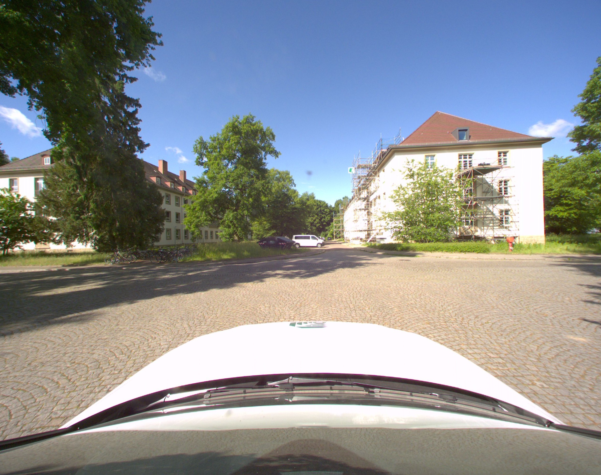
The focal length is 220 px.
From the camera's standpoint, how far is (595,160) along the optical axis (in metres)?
17.2

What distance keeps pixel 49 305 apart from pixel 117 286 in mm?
2056

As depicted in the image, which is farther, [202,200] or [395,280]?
[202,200]

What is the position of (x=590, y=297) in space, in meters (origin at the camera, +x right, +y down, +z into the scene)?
(6.47, 1.38, 5.09)

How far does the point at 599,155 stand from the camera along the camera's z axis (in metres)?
16.7

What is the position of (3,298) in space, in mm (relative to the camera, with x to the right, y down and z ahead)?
(-9214, 1868, 6872)

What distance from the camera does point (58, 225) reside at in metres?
20.1

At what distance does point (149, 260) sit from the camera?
19330 millimetres

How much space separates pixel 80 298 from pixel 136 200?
19607mm

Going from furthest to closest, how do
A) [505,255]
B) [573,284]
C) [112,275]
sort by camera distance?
[505,255], [112,275], [573,284]

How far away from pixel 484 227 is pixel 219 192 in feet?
118

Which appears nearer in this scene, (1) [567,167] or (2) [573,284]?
(2) [573,284]

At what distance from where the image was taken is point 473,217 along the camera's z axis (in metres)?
26.1

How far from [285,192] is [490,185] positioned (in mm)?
44199

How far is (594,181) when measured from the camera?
1849 centimetres

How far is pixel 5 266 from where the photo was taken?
56.8 feet

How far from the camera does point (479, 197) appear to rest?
81.4 ft

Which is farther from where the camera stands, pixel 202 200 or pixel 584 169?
pixel 202 200

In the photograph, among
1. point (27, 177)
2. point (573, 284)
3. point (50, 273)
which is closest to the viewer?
point (573, 284)

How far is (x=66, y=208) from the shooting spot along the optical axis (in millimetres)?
19817

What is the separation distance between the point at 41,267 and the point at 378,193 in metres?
38.1

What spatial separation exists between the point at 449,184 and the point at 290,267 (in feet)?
65.8

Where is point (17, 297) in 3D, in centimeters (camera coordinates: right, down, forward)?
(-874, 184, 683)
